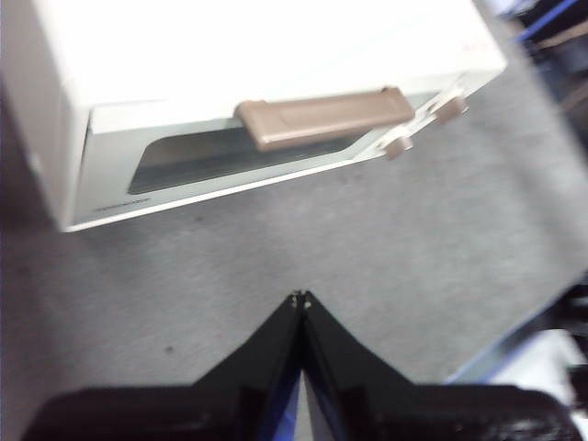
Question: Give a pixel on the oven, and its distance along the optical axis in mm.
Answer: (x=230, y=56), 217 millimetres

